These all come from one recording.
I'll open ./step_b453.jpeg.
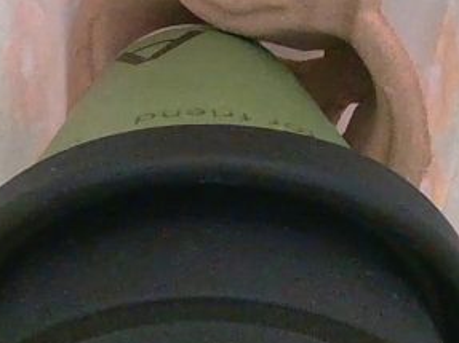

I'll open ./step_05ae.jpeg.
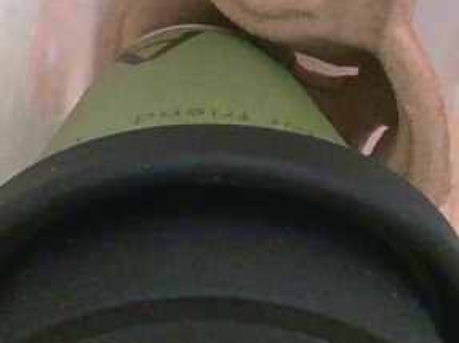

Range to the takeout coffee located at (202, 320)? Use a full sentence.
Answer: The takeout coffee located at (202, 320) is at a depth of 6.4 centimetres.
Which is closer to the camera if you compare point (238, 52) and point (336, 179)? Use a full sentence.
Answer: Checking point (238, 52) against point (336, 179), the one with less depth is point (336, 179).
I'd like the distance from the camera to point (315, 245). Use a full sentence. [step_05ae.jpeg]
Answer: Point (315, 245) appears at a camera distance of 7.2 centimetres.
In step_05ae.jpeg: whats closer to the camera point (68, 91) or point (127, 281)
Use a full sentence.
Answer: Between point (127, 281) and point (68, 91), the nearer to the camera turns out to be point (127, 281).
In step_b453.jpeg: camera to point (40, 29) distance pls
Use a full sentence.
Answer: Looking through the camera, point (40, 29) is about 20.5 centimetres away.
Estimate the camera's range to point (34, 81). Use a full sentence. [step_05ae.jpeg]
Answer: Along the camera's viewing axis, point (34, 81) is 21.0 centimetres out.
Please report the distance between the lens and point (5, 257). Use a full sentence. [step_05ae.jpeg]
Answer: Point (5, 257) has a depth from the camera of 7.8 centimetres.
